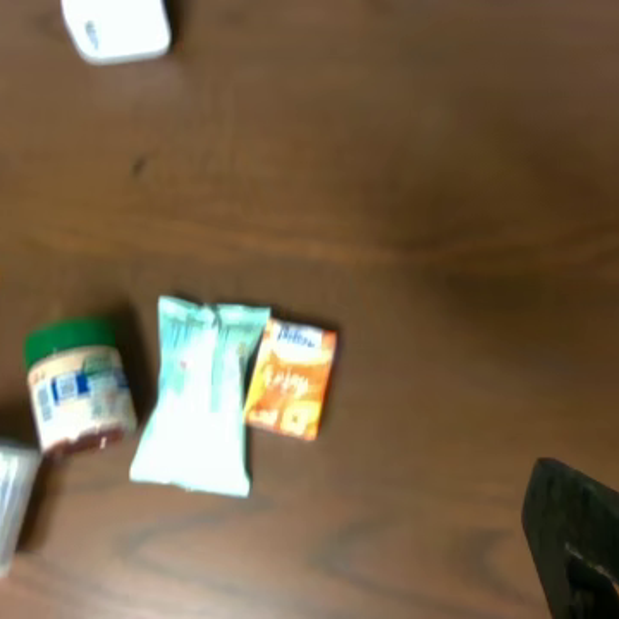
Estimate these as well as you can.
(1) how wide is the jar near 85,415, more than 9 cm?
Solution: No
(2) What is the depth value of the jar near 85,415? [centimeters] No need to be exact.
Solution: 37
